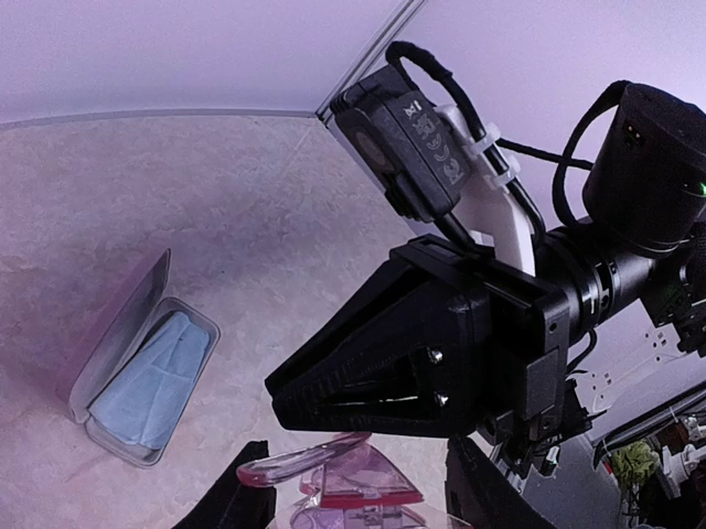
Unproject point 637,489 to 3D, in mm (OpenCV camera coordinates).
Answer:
(707, 562, 678)

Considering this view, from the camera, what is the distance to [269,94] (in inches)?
28.13

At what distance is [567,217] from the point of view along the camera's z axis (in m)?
0.174

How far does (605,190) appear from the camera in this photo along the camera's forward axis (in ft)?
0.482

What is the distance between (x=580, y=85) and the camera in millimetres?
583

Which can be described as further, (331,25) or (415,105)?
(331,25)

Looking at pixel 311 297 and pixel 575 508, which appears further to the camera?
pixel 575 508

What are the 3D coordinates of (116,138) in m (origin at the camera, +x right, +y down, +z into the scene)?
(-0.320, -0.171, 0.438)

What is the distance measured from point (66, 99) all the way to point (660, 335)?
3.107 ft

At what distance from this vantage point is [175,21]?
16.98 inches

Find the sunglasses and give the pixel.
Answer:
(302, 456)

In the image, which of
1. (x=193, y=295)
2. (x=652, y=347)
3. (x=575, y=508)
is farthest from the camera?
(x=575, y=508)

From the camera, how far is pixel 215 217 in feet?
1.557

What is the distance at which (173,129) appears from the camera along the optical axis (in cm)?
52.0

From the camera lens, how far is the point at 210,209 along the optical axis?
0.476 m

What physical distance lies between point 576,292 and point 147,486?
32.7cm

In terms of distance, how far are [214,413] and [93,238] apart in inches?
8.68

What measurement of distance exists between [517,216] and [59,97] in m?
0.567
